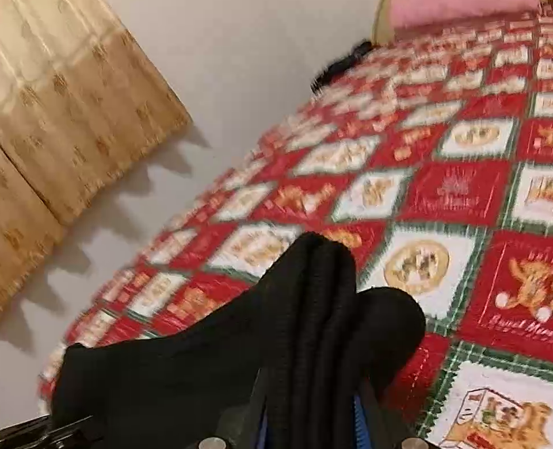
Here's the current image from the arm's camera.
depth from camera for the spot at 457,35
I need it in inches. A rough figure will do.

About 35 in

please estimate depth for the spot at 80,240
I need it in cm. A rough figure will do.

About 128 cm

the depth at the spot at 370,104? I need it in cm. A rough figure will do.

About 65 cm

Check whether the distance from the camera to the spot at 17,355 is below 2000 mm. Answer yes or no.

Yes

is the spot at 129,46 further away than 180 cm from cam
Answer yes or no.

No

